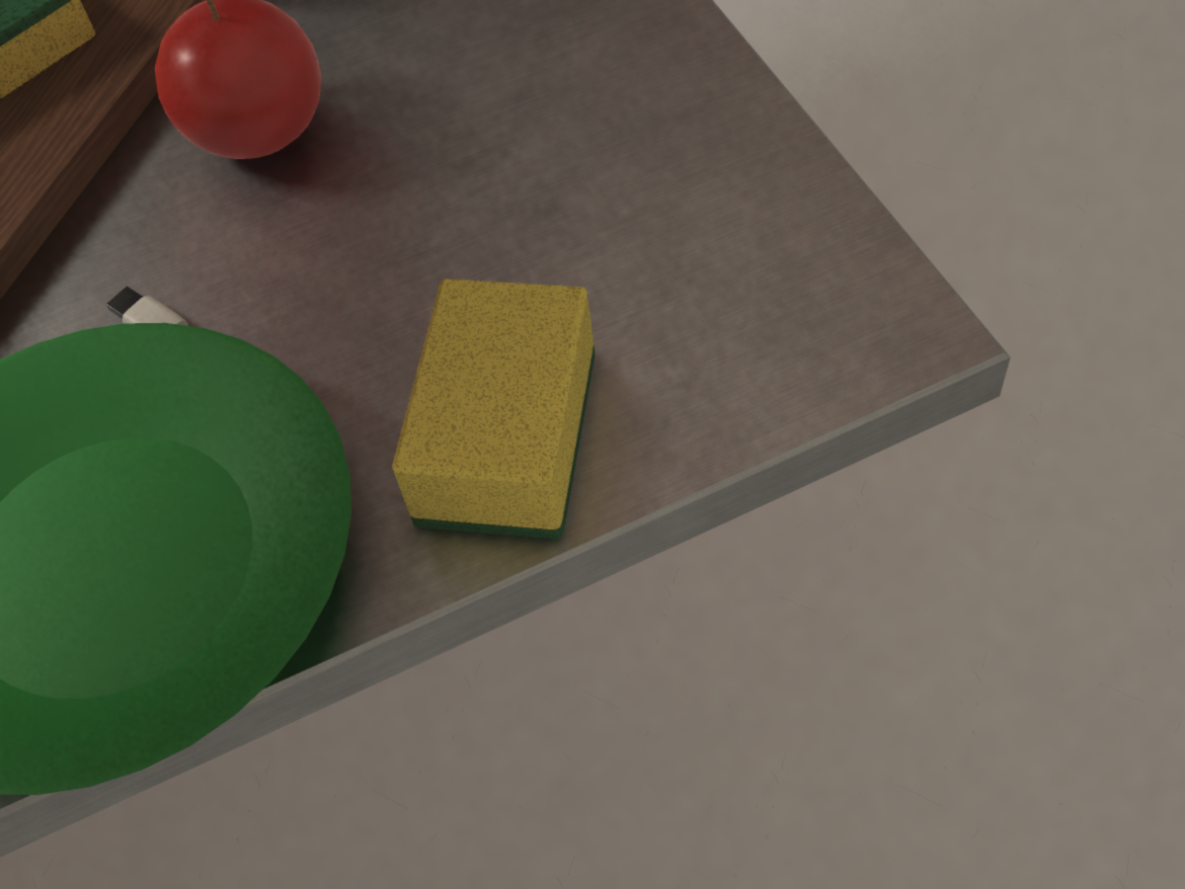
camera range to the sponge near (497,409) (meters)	0.49
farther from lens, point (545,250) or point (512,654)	point (512,654)
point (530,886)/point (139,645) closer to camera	point (139,645)
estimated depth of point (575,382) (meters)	0.51
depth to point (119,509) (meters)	0.52
